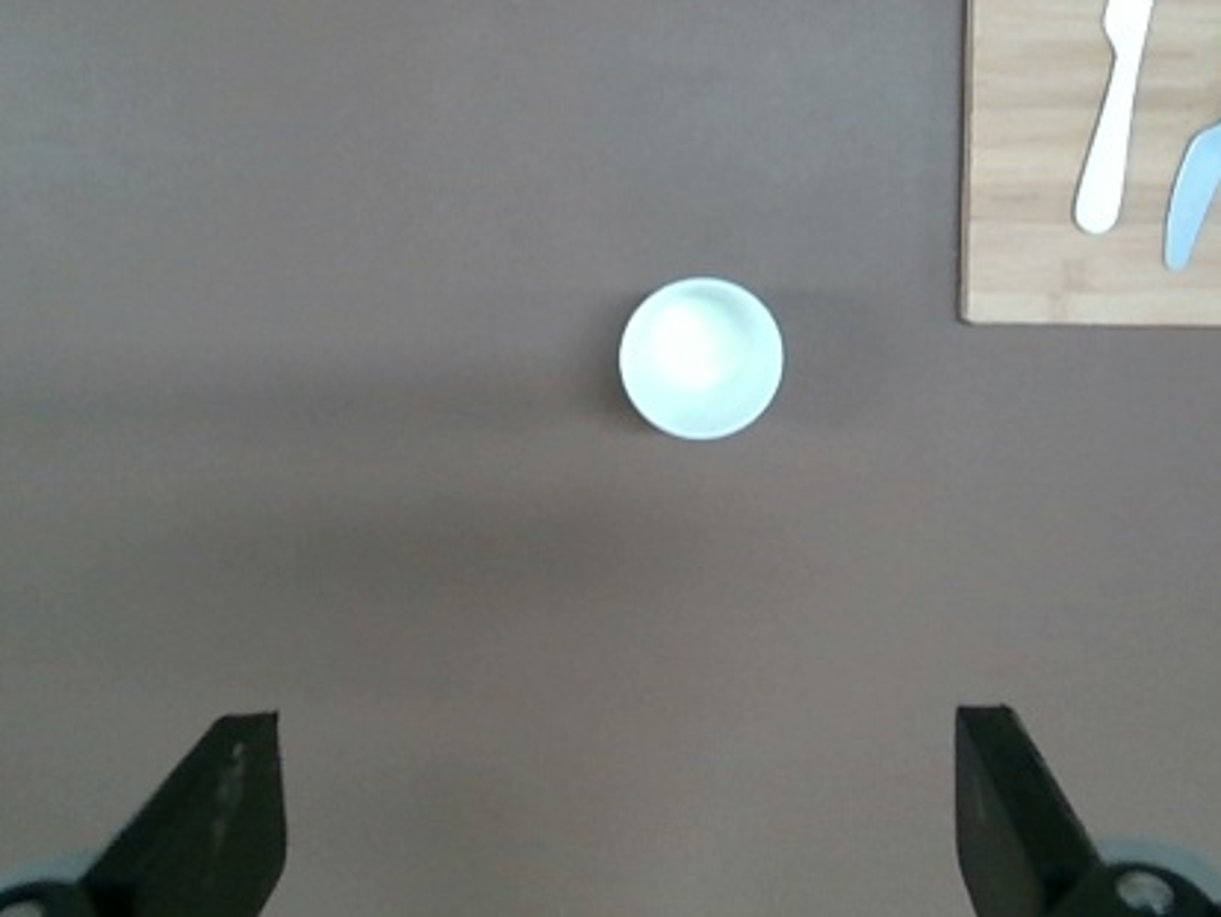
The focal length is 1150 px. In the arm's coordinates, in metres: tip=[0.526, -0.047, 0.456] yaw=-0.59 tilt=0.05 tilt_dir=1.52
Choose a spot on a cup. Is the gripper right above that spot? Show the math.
Cup: pixel (700, 361)
Where the gripper would land: (685, 361)
Error right in the picture ≈ 0.008 m
Error up in the picture ≈ 0.001 m
Picture right, in the arm's axes = (cos(yaw), sin(yaw)) = (cos(-0.59), sin(-0.59)) = (0.831, -0.556)
Picture up, in the arm's axes = (-sin(yaw), cos(yaw)) = (0.556, 0.831)
Move = error right × picture right + error up × picture up = 0.008 × (0.831, -0.556) + 0.001 × (0.556, 0.831) = (0.007, -0.004) m
Goal = tip + move = (0.526, -0.047) + (0.007, -0.004) = (0.533, -0.051) m
Distance to move = √(0.007² + (-0.004)²) = 0.008 m
Lined up (within 0.02 m)? 0.008 < 0.02, so yes
